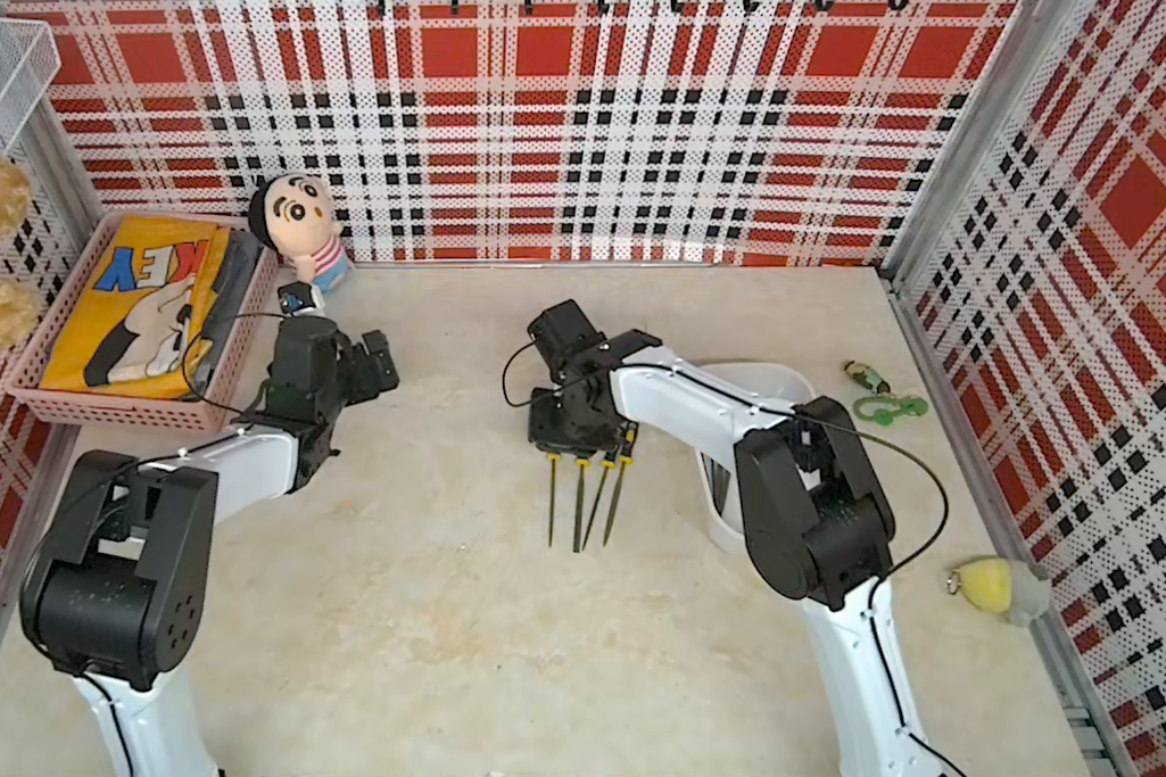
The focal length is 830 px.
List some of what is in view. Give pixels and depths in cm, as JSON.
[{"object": "yellow plush ball", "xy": [986, 580], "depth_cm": 87.7}, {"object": "pink perforated basket", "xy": [145, 411], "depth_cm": 102.1}, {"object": "yellow printed folded cloth", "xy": [140, 320], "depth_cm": 108.7}, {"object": "cartoon boy plush doll", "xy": [292, 211], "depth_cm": 110.6}]
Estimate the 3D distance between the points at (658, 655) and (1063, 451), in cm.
52.5
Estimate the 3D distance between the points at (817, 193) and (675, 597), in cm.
62.8
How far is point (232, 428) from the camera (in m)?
0.723
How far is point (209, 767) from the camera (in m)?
0.656
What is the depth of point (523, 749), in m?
0.822
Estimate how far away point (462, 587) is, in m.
0.928
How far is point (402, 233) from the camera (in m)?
1.266
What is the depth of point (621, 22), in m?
0.984
